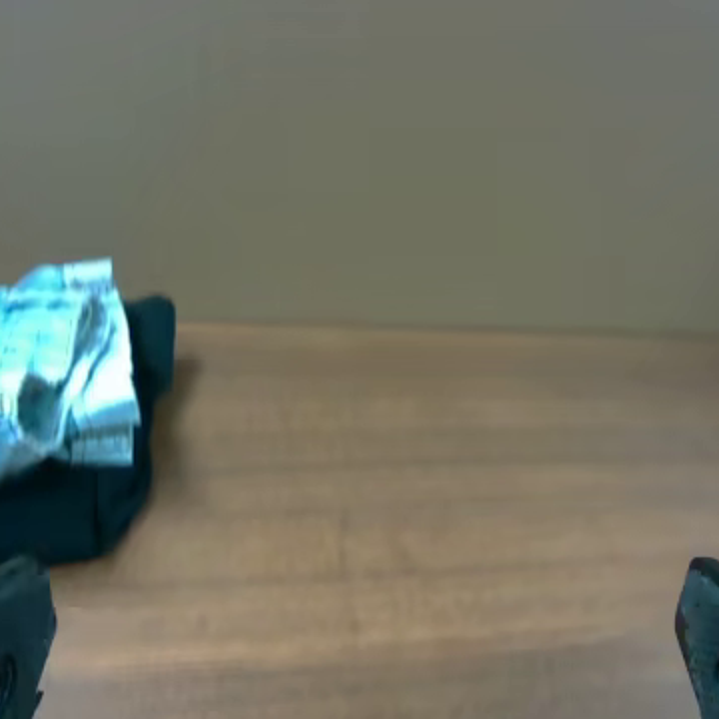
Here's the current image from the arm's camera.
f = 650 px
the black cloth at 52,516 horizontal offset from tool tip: left 16 cm
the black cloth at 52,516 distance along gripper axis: 19 cm
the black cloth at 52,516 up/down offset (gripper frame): down 14 cm
